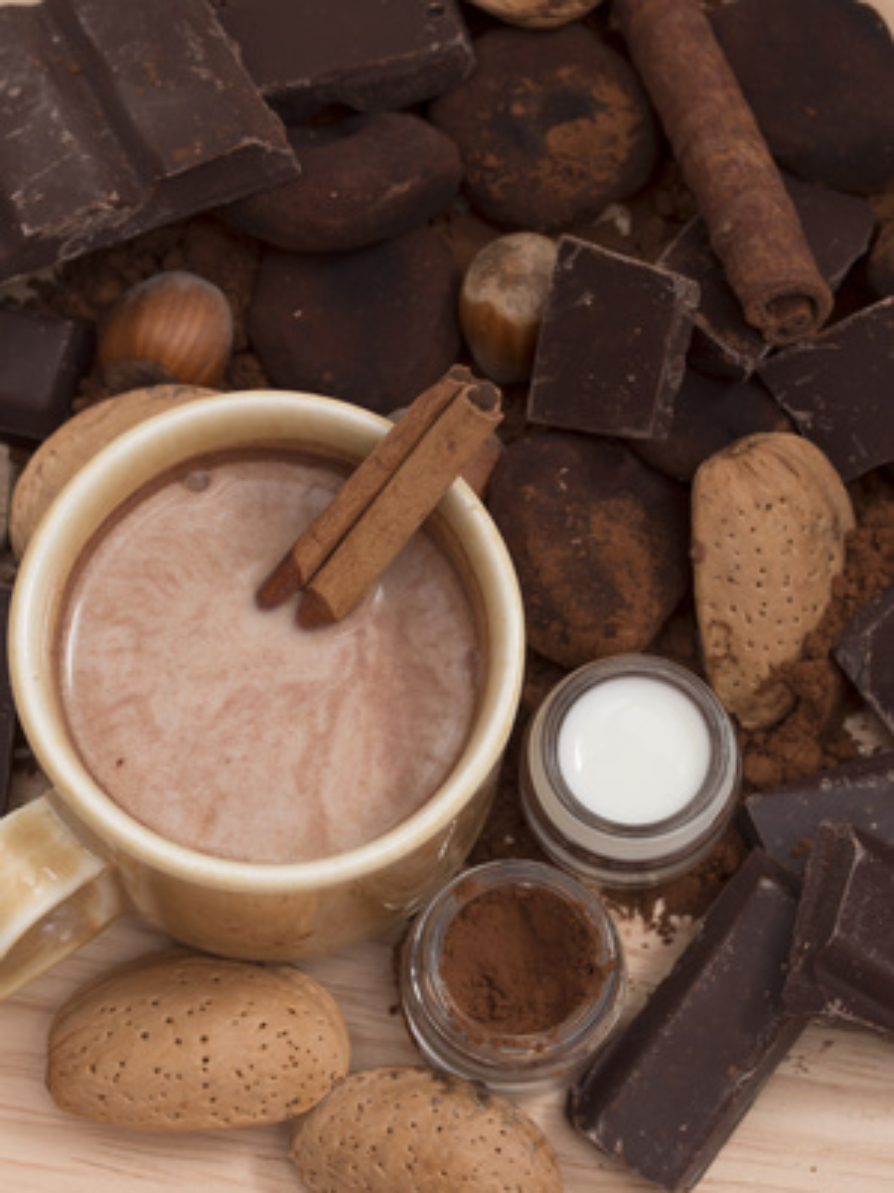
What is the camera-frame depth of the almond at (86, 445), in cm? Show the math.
Opposite edges: (12, 553), (206, 388)
Real size across the line of sight ≈ 3.7 cm
Size in pixels = √((206 − 12)² + (553 − 388)²) = 255 px
Focal length ≈ 3430 px
Distance from the camera = focal length × real size ÷ size in pixels = 3430 × 3.7 ÷ 255 = 49.8 cm
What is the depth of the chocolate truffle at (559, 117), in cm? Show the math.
Opposite edges: (430, 119), (655, 119)
Real size across the line of sight ≈ 3.4 cm
Size in pixels = 655 − 430 = 225 px
Distance from the camera = focal length × real size ÷ size in pixels = 3430 × 3.4 ÷ 225 = 51.8 cm
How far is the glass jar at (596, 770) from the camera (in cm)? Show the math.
Opposite edges: (626, 654), (626, 889)
Real size across the line of sight ≈ 3.4 cm
Size in pixels = 889 − 654 = 235 px
Distance from the camera = focal length × real size ÷ size in pixels = 3430 × 3.4 ÷ 235 = 49.6 cm
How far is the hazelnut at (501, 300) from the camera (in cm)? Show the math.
Opposite edges: (530, 233), (494, 382)
Real size across the line of sight ≈ 2.3 cm
Size in pixels = √((530 − 494)² + (382 − 233)²) = 153 px
Distance from the camera = focal length × real size ÷ size in pixels = 3430 × 2.3 ÷ 153 = 51.6 cm
